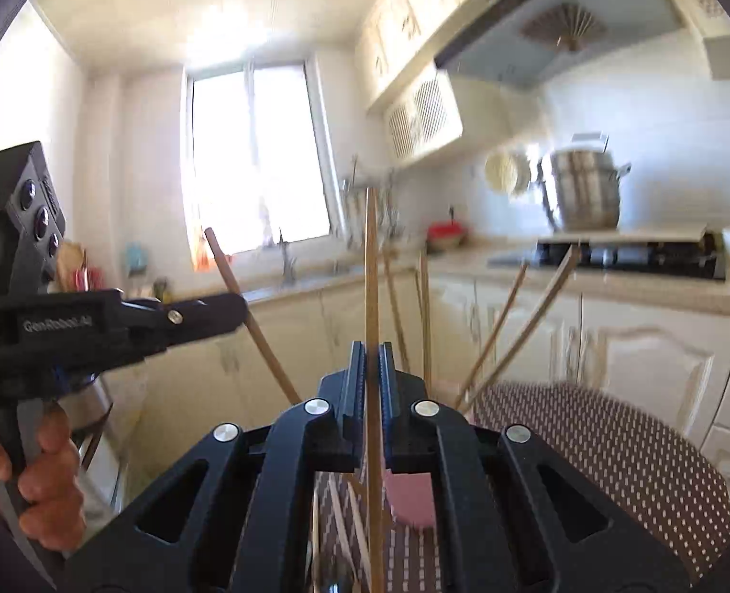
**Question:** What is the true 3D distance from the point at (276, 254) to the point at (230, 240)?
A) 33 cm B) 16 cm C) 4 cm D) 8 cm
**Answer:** A

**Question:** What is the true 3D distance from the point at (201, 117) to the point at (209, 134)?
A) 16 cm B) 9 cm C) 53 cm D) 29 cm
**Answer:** A

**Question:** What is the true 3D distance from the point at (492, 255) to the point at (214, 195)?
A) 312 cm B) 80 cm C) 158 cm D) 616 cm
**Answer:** C

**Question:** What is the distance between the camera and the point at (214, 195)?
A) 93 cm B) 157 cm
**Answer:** B

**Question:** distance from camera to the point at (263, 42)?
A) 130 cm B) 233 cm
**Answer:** A

